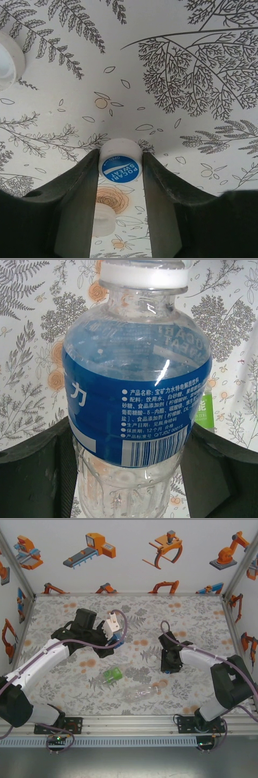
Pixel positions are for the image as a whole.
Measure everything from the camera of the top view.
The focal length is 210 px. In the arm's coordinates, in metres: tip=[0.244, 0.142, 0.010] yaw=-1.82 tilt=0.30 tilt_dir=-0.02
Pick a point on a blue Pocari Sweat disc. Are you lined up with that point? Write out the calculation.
Blue Pocari Sweat disc: at (120, 168)
Spot straight below the gripper: (120, 155)
Gap right in the picture ≈ 0.002 m
Gap up in the picture ≈ 0.001 m
Picture right, in the arm's axes = (cos(yaw), sin(yaw)) = (cos(-1.82), sin(-1.82)) = (-0.247, -0.969)
Picture up, in the arm's axes = (-sin(yaw), cos(yaw)) = (0.969, -0.247)
Move = gap right × picture right + gap up × picture up = 0.002 × (-0.247, -0.969) + 0.001 × (0.969, -0.247) = (0.000, -0.002) m
Goal = tip + move = (0.244, 0.142) + (0.000, -0.002) = (0.244, 0.140) m
Distance to move = √(0.000² + (-0.002)²) = 0.002 m
Lined up (within 0.02 m)? 0.002 < 0.02, so yes
